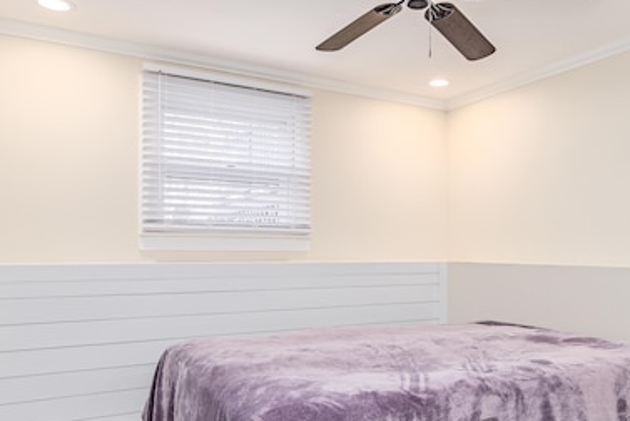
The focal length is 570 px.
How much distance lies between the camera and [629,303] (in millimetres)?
2879

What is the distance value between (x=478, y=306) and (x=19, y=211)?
288 centimetres

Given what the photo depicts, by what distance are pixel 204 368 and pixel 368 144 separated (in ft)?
7.55

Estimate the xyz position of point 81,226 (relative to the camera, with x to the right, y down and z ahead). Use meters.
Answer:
(-1.28, 0.10, 3.32)

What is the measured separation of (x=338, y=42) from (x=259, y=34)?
790 millimetres

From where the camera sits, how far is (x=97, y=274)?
324 cm

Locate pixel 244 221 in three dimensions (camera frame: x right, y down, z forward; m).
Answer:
(-0.43, 0.07, 3.69)

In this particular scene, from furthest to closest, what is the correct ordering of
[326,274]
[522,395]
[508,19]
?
1. [326,274]
2. [508,19]
3. [522,395]

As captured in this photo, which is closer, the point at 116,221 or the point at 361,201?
the point at 116,221

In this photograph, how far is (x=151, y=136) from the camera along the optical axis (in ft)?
11.4

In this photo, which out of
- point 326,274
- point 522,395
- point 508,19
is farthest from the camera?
point 326,274

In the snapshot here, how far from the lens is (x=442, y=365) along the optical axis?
2.29 metres

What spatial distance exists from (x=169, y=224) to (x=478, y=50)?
78.4 inches

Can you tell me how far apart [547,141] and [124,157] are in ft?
8.44

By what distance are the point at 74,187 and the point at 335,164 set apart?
1639 mm

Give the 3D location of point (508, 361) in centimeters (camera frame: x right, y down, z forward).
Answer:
(83, 65, 235)

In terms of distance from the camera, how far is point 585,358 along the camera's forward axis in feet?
8.01

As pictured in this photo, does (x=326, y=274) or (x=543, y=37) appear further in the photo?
(x=326, y=274)

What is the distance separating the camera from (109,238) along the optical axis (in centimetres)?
337

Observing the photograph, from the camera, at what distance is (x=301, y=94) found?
392cm

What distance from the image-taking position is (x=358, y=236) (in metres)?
4.09

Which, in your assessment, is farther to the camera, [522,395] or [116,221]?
[116,221]

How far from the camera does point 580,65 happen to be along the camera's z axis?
3360 mm
